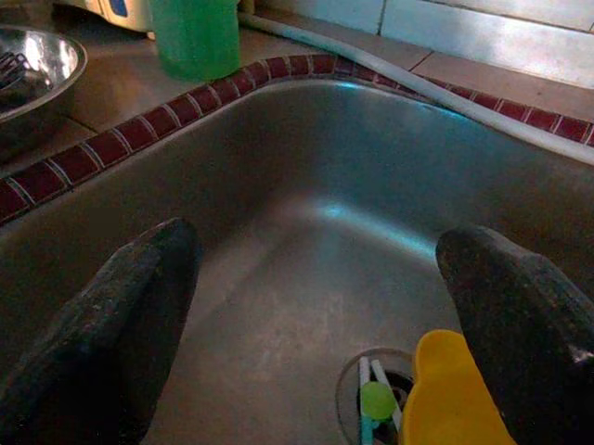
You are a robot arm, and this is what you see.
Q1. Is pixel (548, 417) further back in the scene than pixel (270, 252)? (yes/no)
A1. no

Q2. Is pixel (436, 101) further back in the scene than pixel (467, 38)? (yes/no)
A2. no

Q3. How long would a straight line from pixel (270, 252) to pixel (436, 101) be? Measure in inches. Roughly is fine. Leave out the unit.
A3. 8

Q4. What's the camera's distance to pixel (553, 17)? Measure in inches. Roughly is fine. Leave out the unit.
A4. 11

